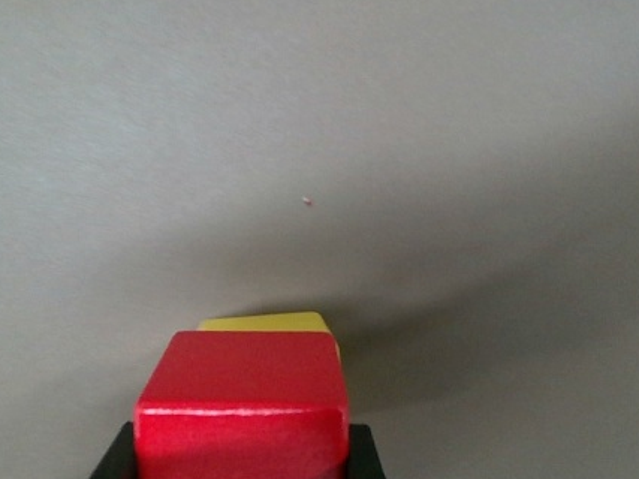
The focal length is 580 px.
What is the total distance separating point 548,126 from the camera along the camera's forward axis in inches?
9.54

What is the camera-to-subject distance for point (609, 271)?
0.836 ft

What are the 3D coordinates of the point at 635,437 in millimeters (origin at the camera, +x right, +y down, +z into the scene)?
(140, 88, 267)

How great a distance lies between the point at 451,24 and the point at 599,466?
20.3 centimetres

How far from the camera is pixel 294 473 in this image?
5.44 inches

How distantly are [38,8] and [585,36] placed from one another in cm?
21.4

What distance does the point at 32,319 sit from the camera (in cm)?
22.2

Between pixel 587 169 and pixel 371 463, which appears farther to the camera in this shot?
pixel 587 169

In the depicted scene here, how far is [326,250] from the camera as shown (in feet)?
0.774

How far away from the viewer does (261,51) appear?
22.2 centimetres

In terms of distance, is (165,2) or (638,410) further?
(638,410)

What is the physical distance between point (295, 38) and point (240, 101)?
3.2 cm

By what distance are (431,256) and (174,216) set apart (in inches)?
4.16

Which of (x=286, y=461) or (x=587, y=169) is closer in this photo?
(x=286, y=461)

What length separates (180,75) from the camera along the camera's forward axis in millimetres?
218

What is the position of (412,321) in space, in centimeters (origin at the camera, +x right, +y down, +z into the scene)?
(3.8, 3.4, 24.5)

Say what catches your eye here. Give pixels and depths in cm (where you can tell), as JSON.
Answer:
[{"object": "yellow cube", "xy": [267, 321]}, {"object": "red cube", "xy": [241, 469], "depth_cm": 13.8}]

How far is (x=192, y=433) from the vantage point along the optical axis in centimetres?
13.5
